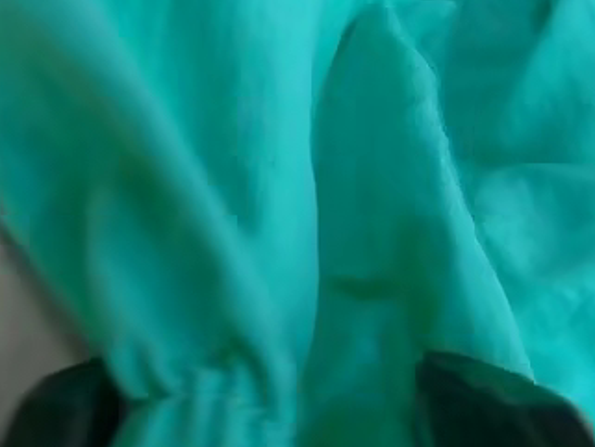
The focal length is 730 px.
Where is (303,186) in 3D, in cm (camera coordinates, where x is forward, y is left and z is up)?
(9.6, -0.1, 0.5)

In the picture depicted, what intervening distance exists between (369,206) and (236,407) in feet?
0.159

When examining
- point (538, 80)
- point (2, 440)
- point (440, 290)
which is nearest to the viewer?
point (2, 440)

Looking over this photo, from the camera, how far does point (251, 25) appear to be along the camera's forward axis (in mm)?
88

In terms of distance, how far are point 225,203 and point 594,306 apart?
65 mm

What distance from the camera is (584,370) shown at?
0.116m

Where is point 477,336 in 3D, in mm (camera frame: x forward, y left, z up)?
(100, -24, -15)

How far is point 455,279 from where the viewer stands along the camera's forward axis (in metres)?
0.103

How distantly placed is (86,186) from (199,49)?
20 millimetres

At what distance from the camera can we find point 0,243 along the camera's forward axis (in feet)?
0.294

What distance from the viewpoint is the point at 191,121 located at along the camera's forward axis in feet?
0.275

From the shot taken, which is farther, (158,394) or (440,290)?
(440,290)

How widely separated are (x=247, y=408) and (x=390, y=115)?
0.194 feet

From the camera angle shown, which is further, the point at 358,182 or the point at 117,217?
the point at 358,182

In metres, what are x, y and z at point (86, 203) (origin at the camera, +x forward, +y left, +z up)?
(0.080, 0.023, 0.002)

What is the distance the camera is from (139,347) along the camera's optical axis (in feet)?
0.238

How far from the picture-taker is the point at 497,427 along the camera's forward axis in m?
0.075

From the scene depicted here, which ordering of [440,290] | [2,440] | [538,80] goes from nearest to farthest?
[2,440] < [440,290] < [538,80]

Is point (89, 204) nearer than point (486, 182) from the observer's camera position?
Yes

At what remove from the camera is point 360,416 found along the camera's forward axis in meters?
0.099

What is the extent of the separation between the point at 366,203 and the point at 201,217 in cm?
4.3

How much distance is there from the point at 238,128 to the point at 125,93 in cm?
1.4

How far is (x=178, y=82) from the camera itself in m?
0.084
